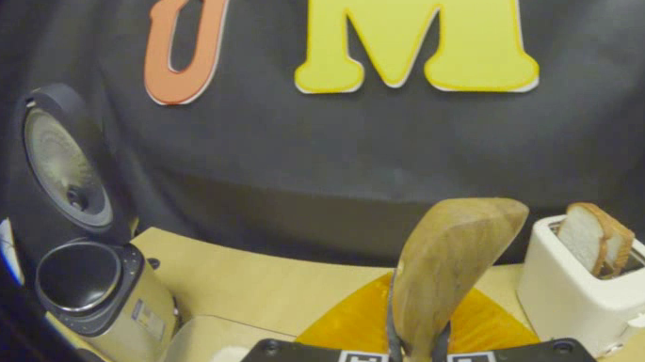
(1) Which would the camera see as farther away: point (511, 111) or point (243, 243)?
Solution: Point (243, 243).
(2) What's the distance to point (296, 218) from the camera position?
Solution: Approximately 56.4 cm.
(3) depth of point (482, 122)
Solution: Approximately 35.8 cm.
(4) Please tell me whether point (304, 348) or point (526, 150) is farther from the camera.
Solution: Point (526, 150).
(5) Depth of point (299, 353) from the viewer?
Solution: Approximately 7.6 cm.
